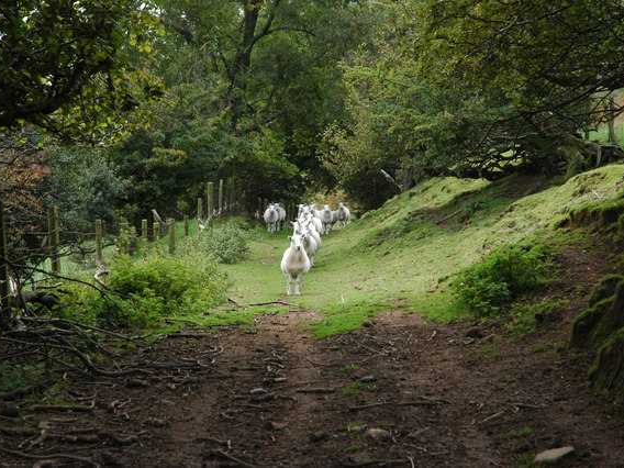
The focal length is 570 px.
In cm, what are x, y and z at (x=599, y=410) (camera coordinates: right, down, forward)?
(253, 155, 497)

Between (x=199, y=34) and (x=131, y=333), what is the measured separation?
3054cm

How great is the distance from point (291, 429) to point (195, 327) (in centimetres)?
464

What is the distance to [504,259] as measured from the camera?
30.0 feet

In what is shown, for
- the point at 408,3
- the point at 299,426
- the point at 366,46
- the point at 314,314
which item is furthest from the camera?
the point at 366,46

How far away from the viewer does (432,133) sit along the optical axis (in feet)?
64.0

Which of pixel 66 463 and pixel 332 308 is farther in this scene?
pixel 332 308

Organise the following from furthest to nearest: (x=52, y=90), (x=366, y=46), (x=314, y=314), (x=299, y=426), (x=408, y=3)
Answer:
1. (x=366, y=46)
2. (x=408, y=3)
3. (x=314, y=314)
4. (x=52, y=90)
5. (x=299, y=426)

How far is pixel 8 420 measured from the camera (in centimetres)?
516

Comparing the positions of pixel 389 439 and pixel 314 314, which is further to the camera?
pixel 314 314

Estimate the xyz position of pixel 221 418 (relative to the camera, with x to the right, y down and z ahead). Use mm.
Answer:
(-901, 1831, 5696)

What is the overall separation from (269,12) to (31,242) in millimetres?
23369

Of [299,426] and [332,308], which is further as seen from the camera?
[332,308]

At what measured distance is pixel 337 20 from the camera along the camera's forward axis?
35.5 meters

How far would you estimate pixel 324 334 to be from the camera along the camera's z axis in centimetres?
930

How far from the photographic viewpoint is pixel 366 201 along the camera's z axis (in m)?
42.1

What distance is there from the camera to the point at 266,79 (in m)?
36.7

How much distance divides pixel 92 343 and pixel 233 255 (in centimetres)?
1607

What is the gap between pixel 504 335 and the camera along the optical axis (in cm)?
775

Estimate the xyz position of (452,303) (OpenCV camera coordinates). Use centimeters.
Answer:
(255, 127, 1034)

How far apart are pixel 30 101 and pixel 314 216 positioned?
2463 cm

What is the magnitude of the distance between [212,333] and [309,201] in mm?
45359

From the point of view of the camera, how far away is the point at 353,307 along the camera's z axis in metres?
11.9
